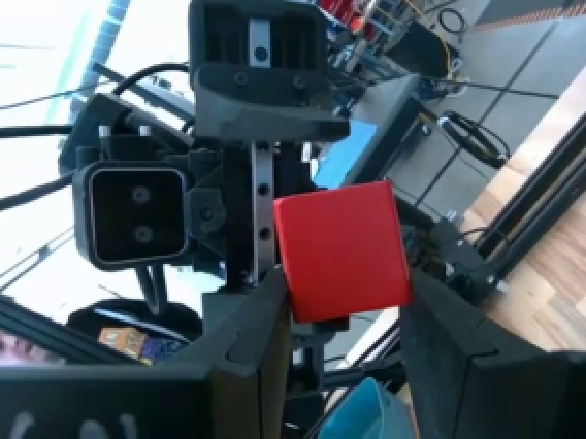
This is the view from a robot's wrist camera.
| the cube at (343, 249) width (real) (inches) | 1.2 |
